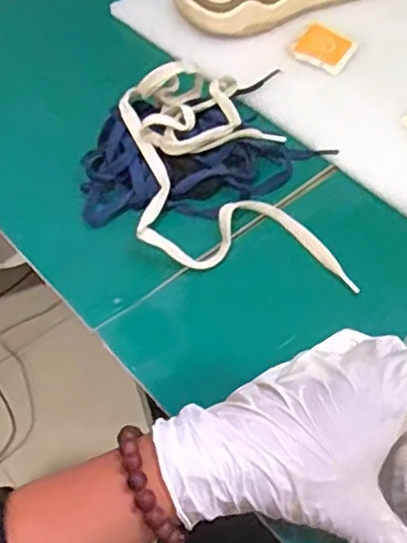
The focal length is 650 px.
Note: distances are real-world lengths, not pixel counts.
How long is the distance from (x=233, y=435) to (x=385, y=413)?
7.6 cm

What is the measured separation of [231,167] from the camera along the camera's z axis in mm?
461

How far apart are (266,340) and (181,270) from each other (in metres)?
0.072

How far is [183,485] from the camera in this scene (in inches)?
11.75

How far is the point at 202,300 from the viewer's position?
1.379 ft

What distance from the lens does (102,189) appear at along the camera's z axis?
453 millimetres

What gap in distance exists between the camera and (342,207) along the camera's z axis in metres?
0.457

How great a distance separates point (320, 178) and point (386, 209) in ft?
0.172

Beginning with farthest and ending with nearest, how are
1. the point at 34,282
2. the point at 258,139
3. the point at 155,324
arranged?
the point at 34,282, the point at 258,139, the point at 155,324

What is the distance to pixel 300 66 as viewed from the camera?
52.4 cm

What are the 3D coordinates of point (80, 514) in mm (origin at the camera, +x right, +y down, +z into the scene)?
(-57, 113, 303)

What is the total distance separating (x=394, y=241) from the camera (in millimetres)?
443

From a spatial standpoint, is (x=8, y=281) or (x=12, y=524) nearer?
(x=12, y=524)

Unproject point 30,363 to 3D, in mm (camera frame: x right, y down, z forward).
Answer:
(-326, 176, 1261)

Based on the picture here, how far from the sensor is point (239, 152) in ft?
1.522

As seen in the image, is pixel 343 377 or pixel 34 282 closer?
pixel 343 377

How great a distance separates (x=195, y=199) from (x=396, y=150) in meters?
0.152

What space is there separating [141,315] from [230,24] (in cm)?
26.7

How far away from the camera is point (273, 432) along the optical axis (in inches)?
12.33

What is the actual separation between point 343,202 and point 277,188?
0.157 ft

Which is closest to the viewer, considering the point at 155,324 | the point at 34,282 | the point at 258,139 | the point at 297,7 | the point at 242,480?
the point at 242,480

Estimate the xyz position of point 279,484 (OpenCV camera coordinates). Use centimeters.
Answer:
(3.6, 10.1, 30.1)

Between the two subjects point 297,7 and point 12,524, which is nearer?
point 12,524
